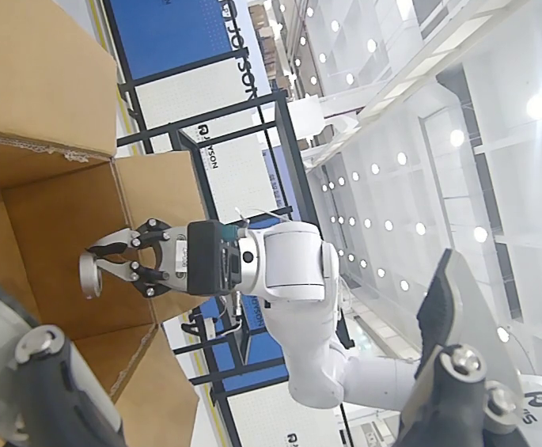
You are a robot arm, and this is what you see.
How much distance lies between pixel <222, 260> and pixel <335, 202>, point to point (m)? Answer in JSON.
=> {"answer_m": 6.839}
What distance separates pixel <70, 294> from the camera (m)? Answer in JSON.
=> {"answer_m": 0.483}
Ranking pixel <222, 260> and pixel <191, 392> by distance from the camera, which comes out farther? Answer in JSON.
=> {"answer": "pixel <191, 392>"}
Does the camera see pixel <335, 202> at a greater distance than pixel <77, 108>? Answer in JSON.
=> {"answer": true}
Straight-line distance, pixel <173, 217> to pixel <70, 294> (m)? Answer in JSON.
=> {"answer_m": 0.169}
